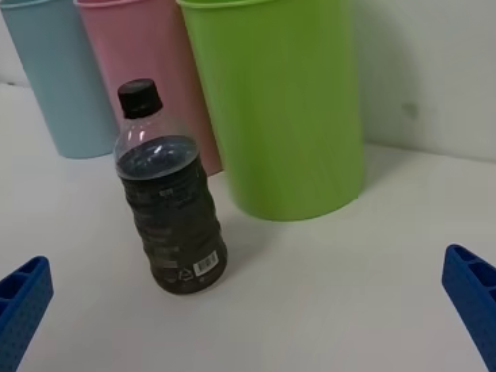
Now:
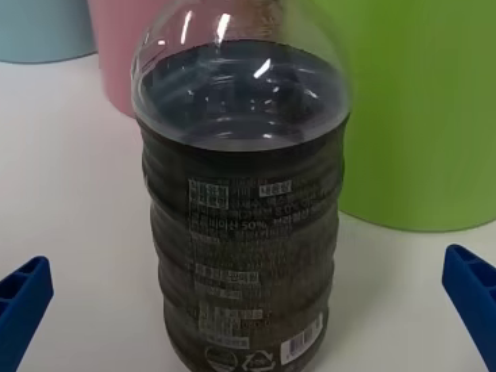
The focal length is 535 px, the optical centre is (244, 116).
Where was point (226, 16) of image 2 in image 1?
[142, 132]
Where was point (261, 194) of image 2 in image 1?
[160, 194]
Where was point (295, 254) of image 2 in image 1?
[184, 220]
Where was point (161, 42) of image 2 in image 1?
[121, 144]
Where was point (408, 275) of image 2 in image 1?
[277, 242]
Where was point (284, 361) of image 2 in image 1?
[197, 274]
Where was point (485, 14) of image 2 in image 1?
[278, 109]
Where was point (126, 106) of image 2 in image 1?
hidden
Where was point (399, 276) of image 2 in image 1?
[272, 243]
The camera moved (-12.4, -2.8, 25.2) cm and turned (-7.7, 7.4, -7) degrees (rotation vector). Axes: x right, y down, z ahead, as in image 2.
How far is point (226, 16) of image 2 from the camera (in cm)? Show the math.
Match in image 1: (142, 132)
Lens distortion: small
Without the rotation = (142, 132) rotated by (7.7, -7.4, 7) degrees = (71, 42)
Shift in x = 71 - 226 = -155 px
Pixels from centre = 71 - 244 = -173 px
Depth = (focal length × move right - pixels from centre × move ahead) / shift = (535 × (-12.4) - (-173) × 25.2) / (-155) = (-6634 - (-4359.6)) / (-155) = -2274.4 / (-155) = 14.7 cm
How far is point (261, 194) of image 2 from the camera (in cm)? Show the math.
Match in image 1: (160, 194)
Lens distortion: small
Without the rotation = (160, 194) rotated by (7.7, -7.4, 7) degrees = (84, 108)
Shift in x = 84 - 261 = -177 px
Pixels from centre = 84 - 244 = -160 px
Depth = (focal length × move right - pixels from centre × move ahead) / shift = (535 × (-12.4) - (-160) × 25.2) / (-177) = (-6634 - (-4032)) / (-177) = -2602 / (-177) = 14.7 cm
